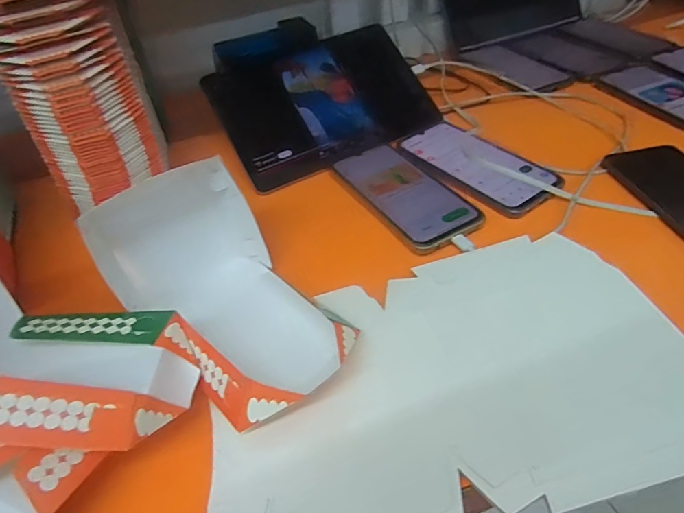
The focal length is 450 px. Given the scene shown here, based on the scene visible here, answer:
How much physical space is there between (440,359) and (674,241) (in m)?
0.25

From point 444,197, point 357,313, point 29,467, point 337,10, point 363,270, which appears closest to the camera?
point 29,467

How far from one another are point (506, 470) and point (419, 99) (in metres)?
0.43

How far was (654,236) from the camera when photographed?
0.41 m

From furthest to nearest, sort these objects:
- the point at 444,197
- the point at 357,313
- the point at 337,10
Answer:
the point at 337,10 → the point at 444,197 → the point at 357,313

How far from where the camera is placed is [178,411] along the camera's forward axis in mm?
278

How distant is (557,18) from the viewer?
74.1 cm

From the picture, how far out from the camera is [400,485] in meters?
0.27

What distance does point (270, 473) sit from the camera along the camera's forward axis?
0.27m

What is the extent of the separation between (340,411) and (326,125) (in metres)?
0.34

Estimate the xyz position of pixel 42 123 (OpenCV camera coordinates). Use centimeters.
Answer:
(-27.7, -12.3, 41.4)

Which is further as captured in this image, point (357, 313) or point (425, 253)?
point (425, 253)

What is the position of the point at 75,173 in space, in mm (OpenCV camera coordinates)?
(-264, -82, 444)

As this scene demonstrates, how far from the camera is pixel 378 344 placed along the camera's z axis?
0.33 metres

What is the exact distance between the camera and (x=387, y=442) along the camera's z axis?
284mm

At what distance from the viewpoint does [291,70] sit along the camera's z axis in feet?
1.77

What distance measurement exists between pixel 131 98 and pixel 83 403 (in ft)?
0.99

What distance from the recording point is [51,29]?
1.223ft

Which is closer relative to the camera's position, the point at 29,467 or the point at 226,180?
the point at 29,467

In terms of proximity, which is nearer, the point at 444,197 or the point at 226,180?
the point at 226,180

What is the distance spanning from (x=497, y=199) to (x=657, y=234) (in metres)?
0.14

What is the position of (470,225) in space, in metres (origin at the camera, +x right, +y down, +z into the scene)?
(0.117, -0.028, 0.412)

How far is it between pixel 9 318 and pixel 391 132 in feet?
1.34
